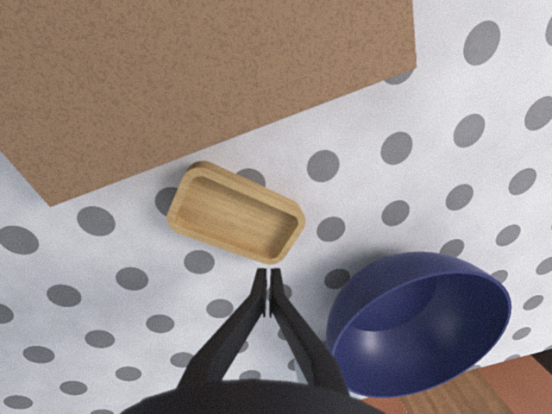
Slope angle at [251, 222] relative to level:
0°
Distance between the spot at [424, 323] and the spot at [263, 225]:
0.174 m
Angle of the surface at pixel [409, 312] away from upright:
90°
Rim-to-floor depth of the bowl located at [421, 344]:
0.042 m
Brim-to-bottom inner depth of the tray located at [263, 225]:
0.009 m
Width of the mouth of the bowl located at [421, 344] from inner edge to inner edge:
0.122 m
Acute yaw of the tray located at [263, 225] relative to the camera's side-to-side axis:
29°
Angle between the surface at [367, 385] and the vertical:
5°
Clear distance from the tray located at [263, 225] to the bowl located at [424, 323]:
0.047 m
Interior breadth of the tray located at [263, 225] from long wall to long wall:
0.035 m
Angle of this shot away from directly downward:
28°
